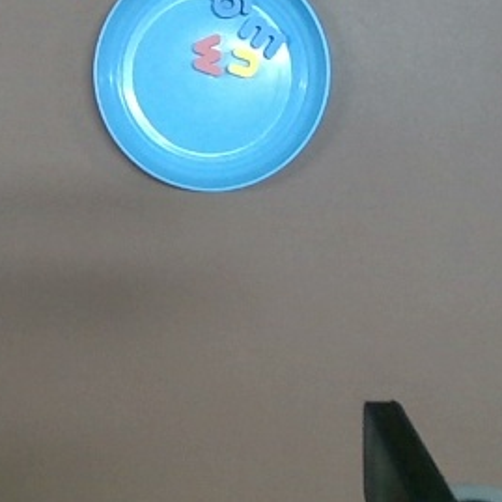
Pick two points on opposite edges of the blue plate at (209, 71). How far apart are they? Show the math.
True span ≈ 19.7 cm
Edges: (94, 73), (329, 73)
Apparent span = 329 - 94 = 235 px
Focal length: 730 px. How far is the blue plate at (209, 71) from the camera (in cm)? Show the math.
Depth = focal length · true span / apparent span = 730 · 19.7 / 235 = 61.2 cm
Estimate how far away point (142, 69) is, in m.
0.623
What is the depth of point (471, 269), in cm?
63.3
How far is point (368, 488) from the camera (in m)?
0.146
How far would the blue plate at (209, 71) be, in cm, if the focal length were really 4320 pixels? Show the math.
Depth = focal length · true span / apparent span = 4320 · 19.7 / 235 = 362.1 cm
